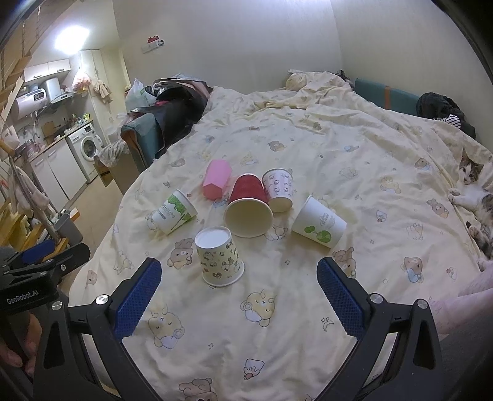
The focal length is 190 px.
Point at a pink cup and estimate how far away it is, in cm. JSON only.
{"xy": [218, 171], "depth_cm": 45.6}
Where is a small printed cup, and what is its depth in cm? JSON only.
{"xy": [221, 263], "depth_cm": 25.2}
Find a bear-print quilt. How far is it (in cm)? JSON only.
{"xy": [267, 336], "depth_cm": 19.7}
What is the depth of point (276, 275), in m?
0.276
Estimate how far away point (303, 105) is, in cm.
101.9
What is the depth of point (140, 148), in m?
0.609
